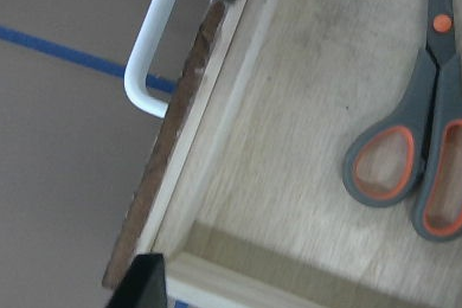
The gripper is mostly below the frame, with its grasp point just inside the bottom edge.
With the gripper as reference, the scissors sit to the right.
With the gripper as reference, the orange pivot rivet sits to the right.
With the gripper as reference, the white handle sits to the left.
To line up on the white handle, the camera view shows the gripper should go up.
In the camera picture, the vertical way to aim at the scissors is up.
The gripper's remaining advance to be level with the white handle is 135 mm.
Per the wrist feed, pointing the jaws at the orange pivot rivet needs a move up.
